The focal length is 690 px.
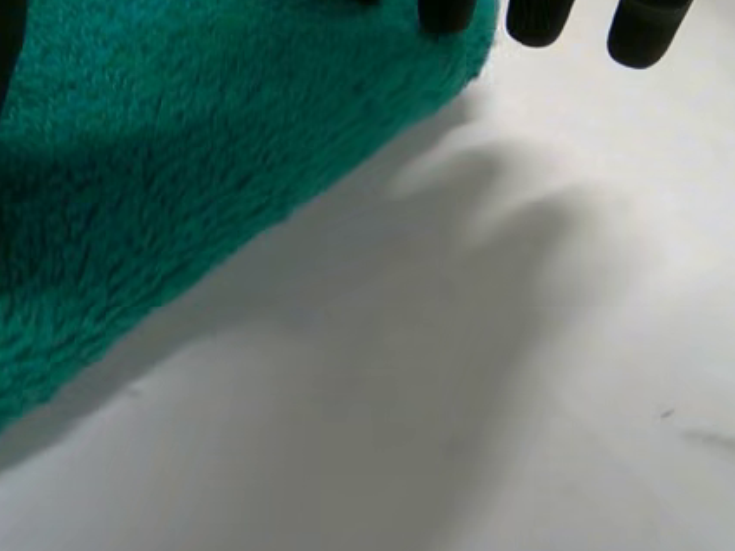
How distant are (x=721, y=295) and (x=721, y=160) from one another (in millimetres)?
94

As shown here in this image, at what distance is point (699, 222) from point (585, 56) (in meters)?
0.110

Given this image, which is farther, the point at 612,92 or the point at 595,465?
the point at 612,92

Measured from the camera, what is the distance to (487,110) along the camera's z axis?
236 millimetres

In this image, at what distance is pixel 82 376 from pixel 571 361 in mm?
105

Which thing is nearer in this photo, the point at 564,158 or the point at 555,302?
the point at 555,302

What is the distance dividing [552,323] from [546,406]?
0.088 ft

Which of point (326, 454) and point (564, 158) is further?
point (564, 158)

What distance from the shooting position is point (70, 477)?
0.103 meters

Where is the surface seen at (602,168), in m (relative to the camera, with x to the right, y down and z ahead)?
(0.078, -0.036, 0.232)

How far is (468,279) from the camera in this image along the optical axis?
16.7 centimetres

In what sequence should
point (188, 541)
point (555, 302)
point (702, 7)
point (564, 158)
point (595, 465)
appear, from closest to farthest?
point (188, 541) → point (595, 465) → point (555, 302) → point (564, 158) → point (702, 7)

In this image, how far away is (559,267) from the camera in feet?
0.602

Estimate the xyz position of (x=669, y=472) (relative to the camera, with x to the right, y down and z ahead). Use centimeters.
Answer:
(6.2, 4.1, 14.5)

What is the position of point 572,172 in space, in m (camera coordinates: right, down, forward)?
(0.066, -0.033, 0.224)

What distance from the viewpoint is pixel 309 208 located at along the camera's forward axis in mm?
166

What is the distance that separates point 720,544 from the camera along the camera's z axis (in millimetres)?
136

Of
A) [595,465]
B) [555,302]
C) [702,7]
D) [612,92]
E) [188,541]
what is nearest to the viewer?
[188,541]

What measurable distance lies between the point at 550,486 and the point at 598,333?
51 millimetres

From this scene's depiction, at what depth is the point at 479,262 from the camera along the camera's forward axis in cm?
17.4

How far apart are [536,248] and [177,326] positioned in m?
0.102

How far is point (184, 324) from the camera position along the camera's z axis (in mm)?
129

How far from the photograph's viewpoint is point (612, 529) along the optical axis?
12.9 cm
